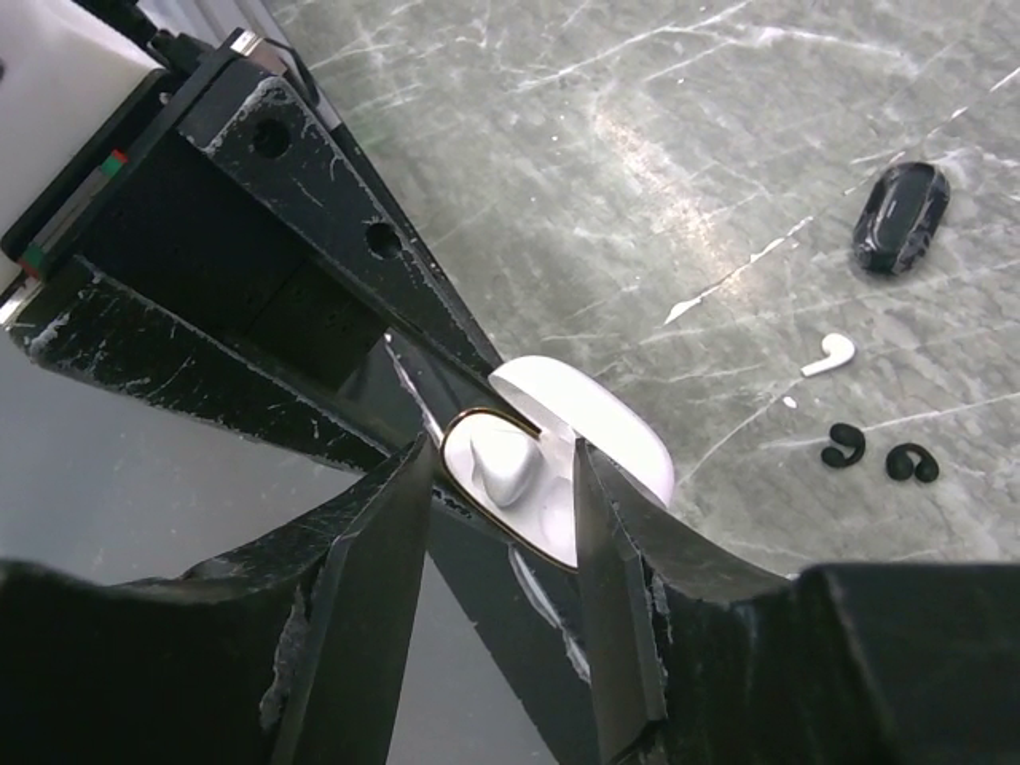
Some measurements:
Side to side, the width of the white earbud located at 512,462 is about 0.6 inches.
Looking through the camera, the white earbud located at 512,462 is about 5.9 inches away.
